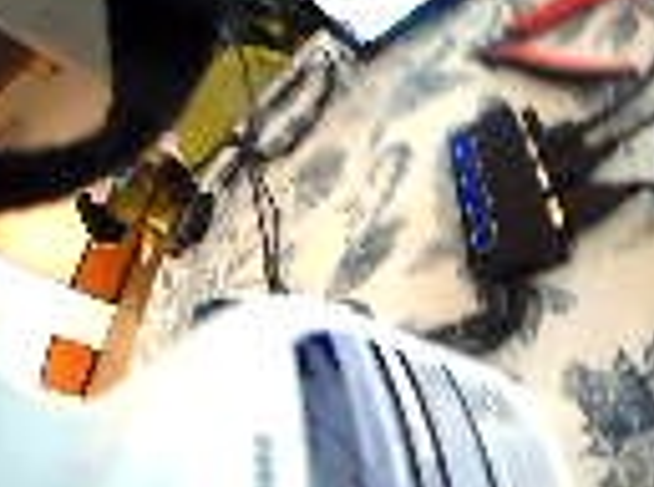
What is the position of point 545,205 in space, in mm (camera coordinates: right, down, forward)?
(83, -16, 132)

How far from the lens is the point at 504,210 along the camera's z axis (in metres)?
0.145

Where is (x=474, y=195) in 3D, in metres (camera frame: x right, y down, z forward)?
(0.064, -0.022, 0.161)

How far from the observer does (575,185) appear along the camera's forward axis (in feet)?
0.428

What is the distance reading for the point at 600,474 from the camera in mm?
86

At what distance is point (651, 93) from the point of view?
0.402ft

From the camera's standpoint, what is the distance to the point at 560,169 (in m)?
0.135

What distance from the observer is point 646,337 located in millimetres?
94

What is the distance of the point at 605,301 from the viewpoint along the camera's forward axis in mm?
110

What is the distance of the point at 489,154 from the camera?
0.163 m

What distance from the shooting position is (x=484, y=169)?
162 millimetres
